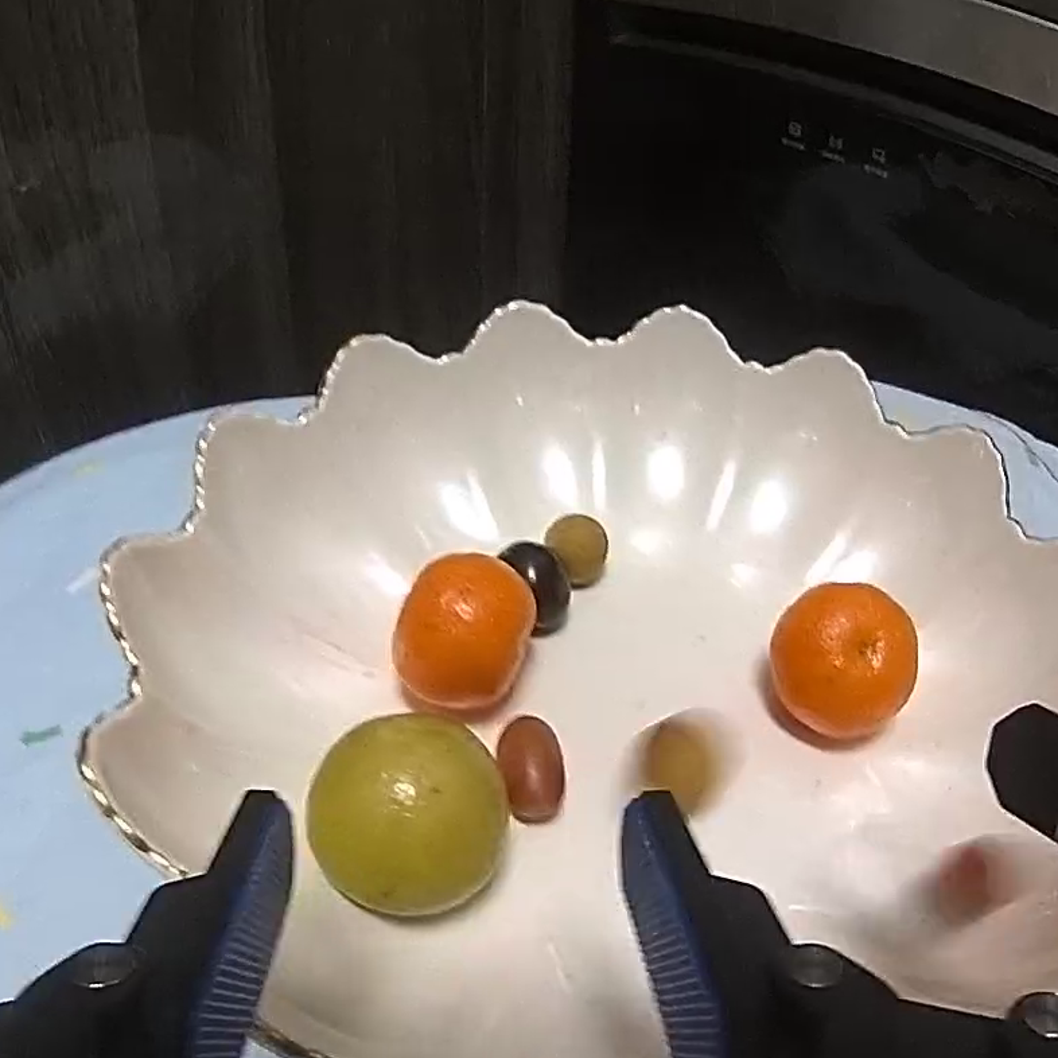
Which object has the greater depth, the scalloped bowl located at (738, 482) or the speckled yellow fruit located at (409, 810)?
the scalloped bowl
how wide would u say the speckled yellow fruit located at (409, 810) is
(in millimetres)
46 mm
